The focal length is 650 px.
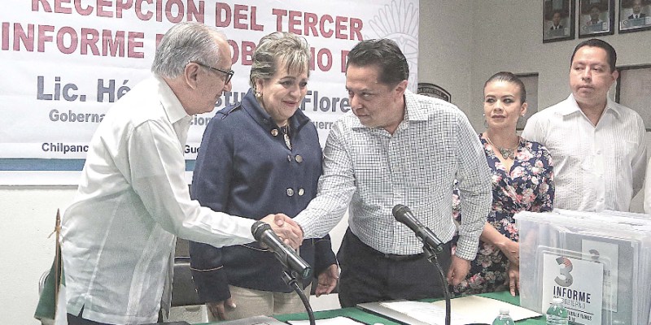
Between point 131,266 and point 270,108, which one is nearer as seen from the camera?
point 131,266

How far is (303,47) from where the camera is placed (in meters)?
2.14

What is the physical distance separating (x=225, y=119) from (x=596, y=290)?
1.24 m

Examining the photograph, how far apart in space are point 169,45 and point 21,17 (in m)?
1.31

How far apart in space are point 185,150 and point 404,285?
1462mm

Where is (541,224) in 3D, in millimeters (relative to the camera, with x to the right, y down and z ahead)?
(703, 202, 2115)

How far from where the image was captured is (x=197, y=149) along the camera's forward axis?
3.23 metres

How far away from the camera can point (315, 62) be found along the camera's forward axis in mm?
3459

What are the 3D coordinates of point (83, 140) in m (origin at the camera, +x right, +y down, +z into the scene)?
(-1.10, -0.10, 2.95)

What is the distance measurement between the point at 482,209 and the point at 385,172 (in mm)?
386

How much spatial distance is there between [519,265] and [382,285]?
0.49m

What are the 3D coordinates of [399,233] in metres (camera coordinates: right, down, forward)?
(0.25, 0.24, 2.17)

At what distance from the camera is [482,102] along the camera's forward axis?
4.98 m

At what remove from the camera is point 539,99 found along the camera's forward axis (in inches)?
182

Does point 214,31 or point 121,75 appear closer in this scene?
point 214,31

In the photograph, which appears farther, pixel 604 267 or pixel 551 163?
pixel 551 163

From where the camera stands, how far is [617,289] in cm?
191

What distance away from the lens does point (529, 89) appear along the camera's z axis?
4.73m

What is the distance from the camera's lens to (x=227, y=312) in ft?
6.73

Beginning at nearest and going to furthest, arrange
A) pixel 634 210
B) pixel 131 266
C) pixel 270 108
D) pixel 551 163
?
pixel 131 266 < pixel 270 108 < pixel 551 163 < pixel 634 210

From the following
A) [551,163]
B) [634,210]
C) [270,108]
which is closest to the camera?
[270,108]

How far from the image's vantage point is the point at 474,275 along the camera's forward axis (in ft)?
8.27

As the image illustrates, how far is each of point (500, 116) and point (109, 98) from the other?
1.74m
